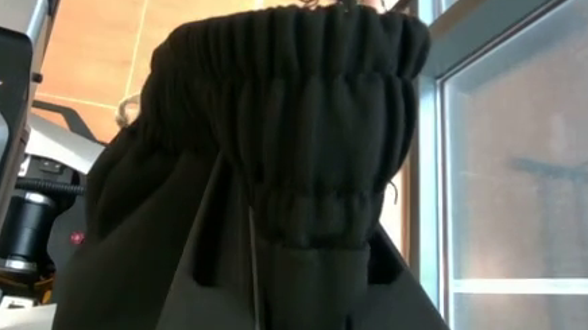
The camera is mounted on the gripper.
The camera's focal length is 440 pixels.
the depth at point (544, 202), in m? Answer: 1.14 meters
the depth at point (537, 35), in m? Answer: 1.25 meters
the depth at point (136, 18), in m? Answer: 1.30 meters
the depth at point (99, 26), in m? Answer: 1.26 meters
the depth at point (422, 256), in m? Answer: 1.35 meters
